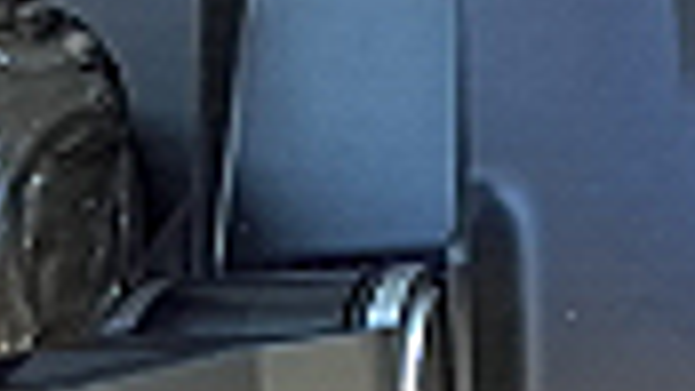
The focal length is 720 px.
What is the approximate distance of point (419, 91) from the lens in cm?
48.2

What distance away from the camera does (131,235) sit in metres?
0.421

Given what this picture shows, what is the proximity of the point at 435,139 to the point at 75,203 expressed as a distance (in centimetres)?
21.1

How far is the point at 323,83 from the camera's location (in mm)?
522

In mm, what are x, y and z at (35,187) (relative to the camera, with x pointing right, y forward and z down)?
(-137, 354, -2)

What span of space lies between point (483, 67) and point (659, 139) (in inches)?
4.39

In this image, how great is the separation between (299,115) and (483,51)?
0.149 m

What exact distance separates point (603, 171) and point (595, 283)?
6.3 centimetres

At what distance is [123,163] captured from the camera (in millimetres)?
410

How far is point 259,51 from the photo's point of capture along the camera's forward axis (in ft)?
1.817

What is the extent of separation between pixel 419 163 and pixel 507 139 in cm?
7.2

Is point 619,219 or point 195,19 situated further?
point 195,19

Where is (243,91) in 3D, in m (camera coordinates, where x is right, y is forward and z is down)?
(-0.072, 0.547, -0.073)

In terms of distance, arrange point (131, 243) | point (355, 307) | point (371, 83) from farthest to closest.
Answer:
point (371, 83)
point (131, 243)
point (355, 307)

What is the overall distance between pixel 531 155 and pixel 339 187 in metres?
0.141

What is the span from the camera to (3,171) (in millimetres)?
345

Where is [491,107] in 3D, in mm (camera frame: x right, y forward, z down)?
(84, 421, -52)

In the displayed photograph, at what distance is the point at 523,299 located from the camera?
0.385 m

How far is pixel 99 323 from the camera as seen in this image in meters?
0.387

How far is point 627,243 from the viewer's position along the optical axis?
0.373 metres

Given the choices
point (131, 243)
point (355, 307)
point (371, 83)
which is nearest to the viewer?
point (355, 307)

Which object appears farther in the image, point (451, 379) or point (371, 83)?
point (371, 83)

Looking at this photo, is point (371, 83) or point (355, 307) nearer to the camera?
point (355, 307)
